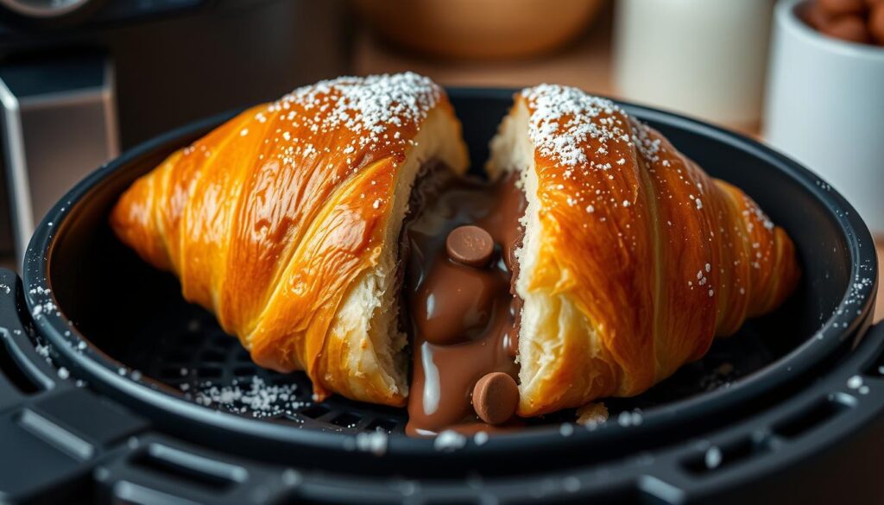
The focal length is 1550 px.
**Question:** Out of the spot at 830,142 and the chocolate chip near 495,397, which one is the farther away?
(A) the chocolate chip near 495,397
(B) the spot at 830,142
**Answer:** B

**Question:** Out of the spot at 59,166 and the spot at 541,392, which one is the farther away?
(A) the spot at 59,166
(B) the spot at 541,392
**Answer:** A

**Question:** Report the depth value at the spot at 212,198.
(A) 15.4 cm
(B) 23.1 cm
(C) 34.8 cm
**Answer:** C

